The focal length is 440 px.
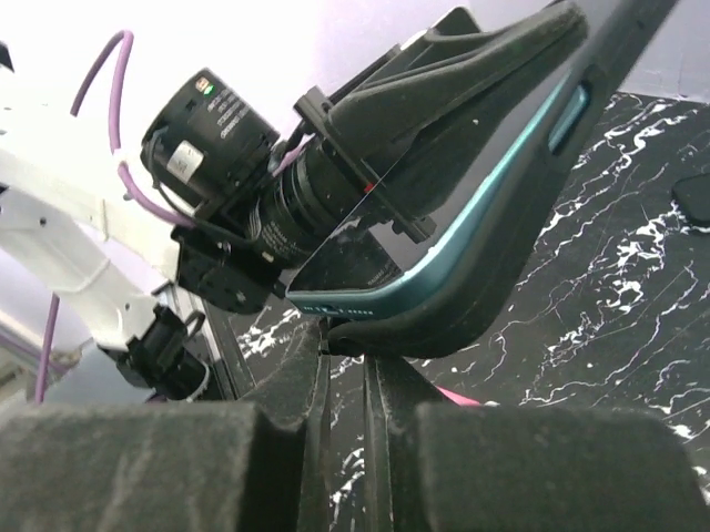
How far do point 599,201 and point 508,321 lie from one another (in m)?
0.21

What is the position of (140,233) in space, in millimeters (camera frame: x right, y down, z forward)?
(-142, -25, 286)

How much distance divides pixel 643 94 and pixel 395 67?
2.111ft

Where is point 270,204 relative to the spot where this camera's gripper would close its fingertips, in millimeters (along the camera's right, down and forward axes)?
(-45, -56, 89)

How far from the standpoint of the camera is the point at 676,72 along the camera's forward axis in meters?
0.60

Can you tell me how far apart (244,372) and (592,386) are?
0.41 metres

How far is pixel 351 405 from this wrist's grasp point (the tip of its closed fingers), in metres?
0.35

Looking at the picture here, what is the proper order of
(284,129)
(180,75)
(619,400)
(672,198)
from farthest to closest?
(284,129) > (180,75) > (672,198) > (619,400)

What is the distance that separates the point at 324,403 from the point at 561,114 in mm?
70

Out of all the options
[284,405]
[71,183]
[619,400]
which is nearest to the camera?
[284,405]

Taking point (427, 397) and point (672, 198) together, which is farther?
point (672, 198)

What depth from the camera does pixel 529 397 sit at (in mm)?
398

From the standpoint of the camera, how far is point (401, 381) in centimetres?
9.1

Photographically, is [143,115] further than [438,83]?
Yes

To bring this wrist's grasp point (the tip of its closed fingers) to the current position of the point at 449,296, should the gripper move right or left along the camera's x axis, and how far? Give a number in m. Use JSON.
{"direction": "right", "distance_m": 0.017}

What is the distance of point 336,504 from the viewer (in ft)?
1.32

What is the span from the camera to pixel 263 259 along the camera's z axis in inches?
10.50

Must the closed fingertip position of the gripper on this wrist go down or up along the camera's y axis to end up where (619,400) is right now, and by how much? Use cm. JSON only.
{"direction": "down", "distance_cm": 9.1}

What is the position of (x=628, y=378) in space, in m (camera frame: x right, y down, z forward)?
(0.237, 0.094, 0.374)

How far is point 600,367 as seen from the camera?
390 mm

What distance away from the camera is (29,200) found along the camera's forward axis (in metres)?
0.37

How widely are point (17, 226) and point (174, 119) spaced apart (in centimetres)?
26.6

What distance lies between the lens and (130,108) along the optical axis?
66.8 centimetres

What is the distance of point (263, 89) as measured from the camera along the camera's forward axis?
0.74 meters

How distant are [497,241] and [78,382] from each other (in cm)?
83.6

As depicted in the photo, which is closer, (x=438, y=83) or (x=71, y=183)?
(x=438, y=83)

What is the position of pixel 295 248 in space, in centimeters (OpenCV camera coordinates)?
(-3.4, -1.2, 24.8)
